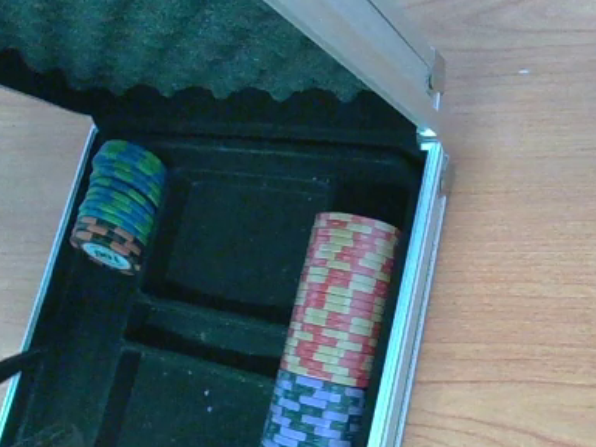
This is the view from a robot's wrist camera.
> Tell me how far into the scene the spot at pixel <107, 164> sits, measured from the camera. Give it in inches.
13.1 in
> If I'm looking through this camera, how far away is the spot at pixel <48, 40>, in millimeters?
268 mm
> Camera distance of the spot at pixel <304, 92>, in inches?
10.9 in
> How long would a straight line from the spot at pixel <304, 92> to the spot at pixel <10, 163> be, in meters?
0.257 m
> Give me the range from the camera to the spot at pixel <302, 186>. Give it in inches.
12.0 in
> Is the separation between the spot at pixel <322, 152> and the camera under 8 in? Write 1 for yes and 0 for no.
0
